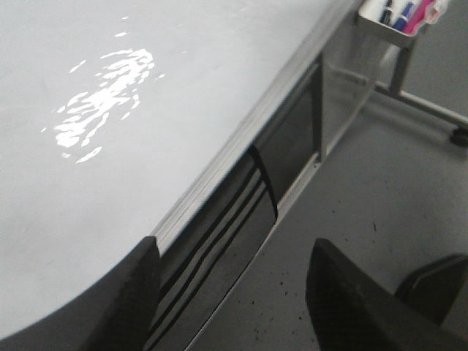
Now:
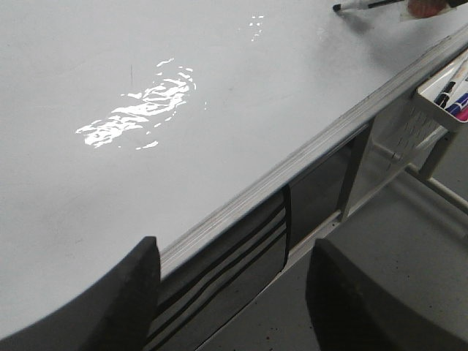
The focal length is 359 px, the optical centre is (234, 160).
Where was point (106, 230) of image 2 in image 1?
[73, 249]
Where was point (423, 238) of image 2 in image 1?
[406, 152]
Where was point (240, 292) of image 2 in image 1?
[240, 255]
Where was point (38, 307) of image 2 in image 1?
hidden
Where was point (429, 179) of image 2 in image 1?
[400, 93]
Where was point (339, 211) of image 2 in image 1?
[317, 153]
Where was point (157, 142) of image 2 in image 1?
[99, 149]
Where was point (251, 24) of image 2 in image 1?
[159, 0]
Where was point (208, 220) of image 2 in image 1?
[174, 209]
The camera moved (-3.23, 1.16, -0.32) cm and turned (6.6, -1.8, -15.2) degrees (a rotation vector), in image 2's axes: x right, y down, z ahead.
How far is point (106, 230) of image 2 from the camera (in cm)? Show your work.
Same point in image 1: (73, 249)
Lens distortion: small
Without the rotation = (73, 249) rotated by (-6.6, 1.8, 15.2) degrees = (59, 247)
Parallax in x = 59 - 106 = -47 px
Pixels from centre = 59 - 234 = -175 px
Depth = (focal length · move right - pixels from centre · move ahead) / parallax = (359 · (-3.23) - (-175) · (-0.32)) / (-47) = (-1159.57 - 56) / (-47) = -1215.57 / (-47) = 25.9 cm
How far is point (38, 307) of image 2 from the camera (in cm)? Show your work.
Same point in image 1: hidden, so can't triangulate
Depth by eye ≈ 24.9 cm
